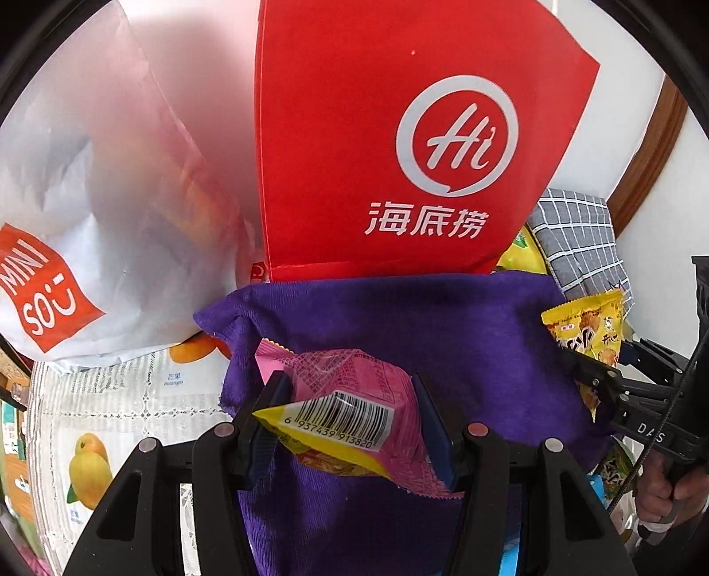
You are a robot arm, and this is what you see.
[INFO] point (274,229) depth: 15.7 centimeters
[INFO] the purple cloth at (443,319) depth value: 23.4 centimeters
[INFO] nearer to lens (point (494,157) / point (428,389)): point (428,389)
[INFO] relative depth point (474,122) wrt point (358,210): -4.5 centimeters
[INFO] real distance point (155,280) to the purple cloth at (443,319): 22.3 centimeters
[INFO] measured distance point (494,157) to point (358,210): 9.7 centimeters
